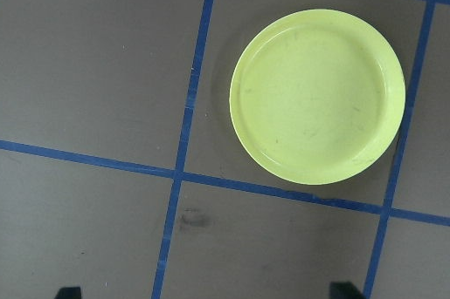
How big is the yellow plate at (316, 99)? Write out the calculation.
Real size ≈ 18.3 cm
Edges: (230, 96), (405, 96)
Apparent size = 405 − 230 = 175 px
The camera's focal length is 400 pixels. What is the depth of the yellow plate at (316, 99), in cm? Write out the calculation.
Distance = focal length × real size ÷ apparent size = 400 × 18.3 ÷ 175 = 41.8 cm
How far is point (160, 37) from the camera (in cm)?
43.7
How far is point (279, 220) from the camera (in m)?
0.454
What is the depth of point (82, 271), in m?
0.465
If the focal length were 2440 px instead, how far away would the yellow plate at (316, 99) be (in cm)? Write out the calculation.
Distance = focal length × real size ÷ apparent size = 2440 × 18.3 ÷ 175 = 255.2 cm
